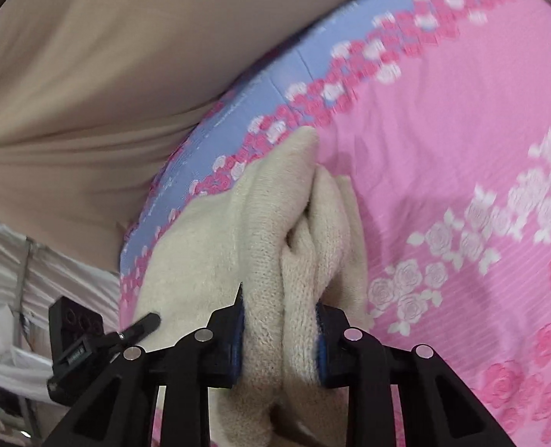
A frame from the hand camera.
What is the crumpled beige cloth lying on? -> The pink floral fabric
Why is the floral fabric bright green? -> The floral fabric isn't green; it is mostly pink with white and darker pink flowers and a blue band.
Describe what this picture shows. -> Black gripper fingers are positioned at a crumpled beige cloth lying on pink floral fabric, with more draped beige fabric in the upper left.
distance camera the surface at (109, 232)
Reply in plain English. -> Along the camera's viewing axis, the surface at (109, 232) is 31.2 inches out.
